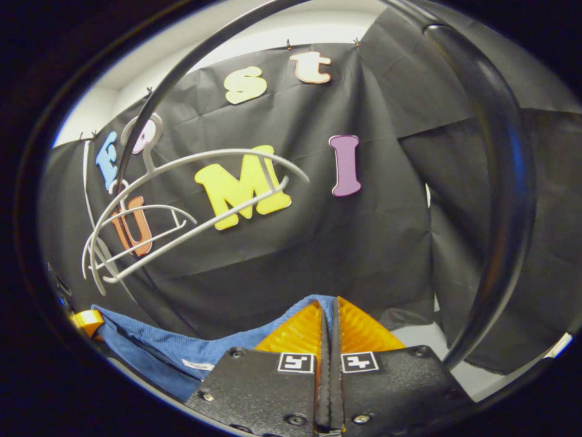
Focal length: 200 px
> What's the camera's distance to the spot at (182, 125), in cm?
67.0cm
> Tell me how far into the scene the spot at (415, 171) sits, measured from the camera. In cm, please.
76.9cm
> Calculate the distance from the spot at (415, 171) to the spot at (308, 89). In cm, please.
67.1cm
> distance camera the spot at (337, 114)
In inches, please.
28.2in
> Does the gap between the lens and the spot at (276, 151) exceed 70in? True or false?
False
